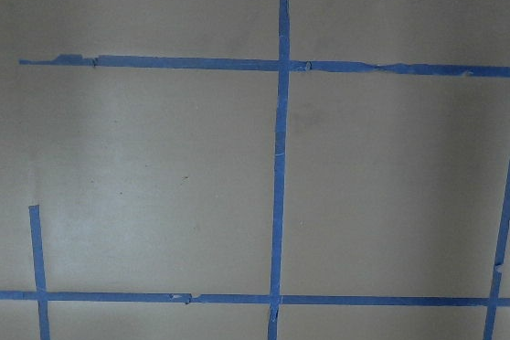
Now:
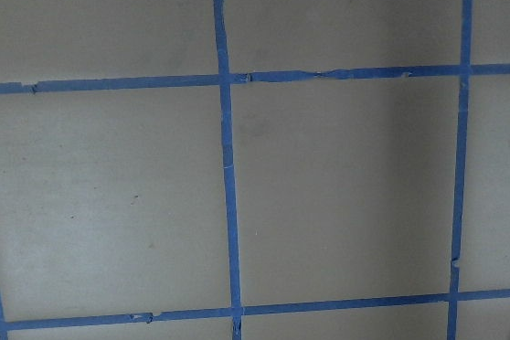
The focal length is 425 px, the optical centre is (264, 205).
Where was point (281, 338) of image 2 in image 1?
[317, 330]
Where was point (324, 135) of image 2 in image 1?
[379, 129]
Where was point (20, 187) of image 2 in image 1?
[72, 160]
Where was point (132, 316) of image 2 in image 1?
[171, 296]
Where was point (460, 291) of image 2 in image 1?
[500, 296]
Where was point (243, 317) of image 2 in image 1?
[280, 306]
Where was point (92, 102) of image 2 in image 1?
[151, 80]
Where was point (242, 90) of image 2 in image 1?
[300, 78]
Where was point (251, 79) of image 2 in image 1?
[311, 68]
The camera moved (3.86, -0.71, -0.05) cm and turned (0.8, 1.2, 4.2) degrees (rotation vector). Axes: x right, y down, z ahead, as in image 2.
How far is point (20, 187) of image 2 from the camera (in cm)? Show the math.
Same point in image 1: (72, 160)
Lens distortion: small
Corrected for the turn = (72, 160) rotated by (-0.8, -1.2, -4.2) degrees = (59, 180)
Disparity in x = 59 - 20 = 39 px
Pixels from centre = 59 - 264 = -205 px
Depth = (focal length * move right - pixels from centre * move ahead) / disparity = (425 * 3.86 - (-205) * (-0.05)) / 39 = (1640.5 - 10.25) / 39 = 1630.25 / 39 = 41.8 cm
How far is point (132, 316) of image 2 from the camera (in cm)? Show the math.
Same point in image 1: (171, 296)
Lens distortion: small
Corrected for the turn = (171, 296) rotated by (-0.8, -1.2, -4.2) degrees = (169, 310)
Disparity in x = 169 - 132 = 37 px
Pixels from centre = 169 - 264 = -95 px
Depth = (focal length * move right - pixels from centre * move ahead) / disparity = (425 * 3.86 - (-95) * (-0.05)) / 37 = (1640.5 - 4.75) / 37 = 1635.75 / 37 = 44.2 cm
